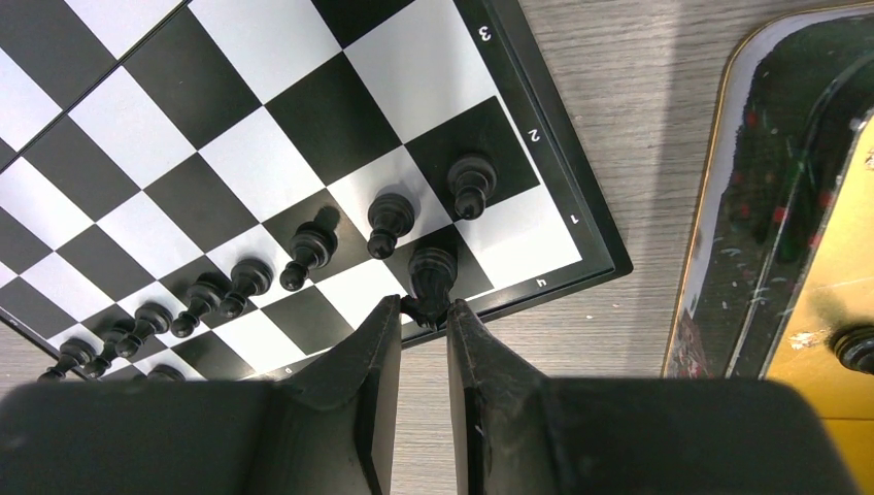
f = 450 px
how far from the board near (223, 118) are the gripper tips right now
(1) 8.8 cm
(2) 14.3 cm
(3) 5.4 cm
1
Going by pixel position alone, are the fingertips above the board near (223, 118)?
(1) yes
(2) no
2
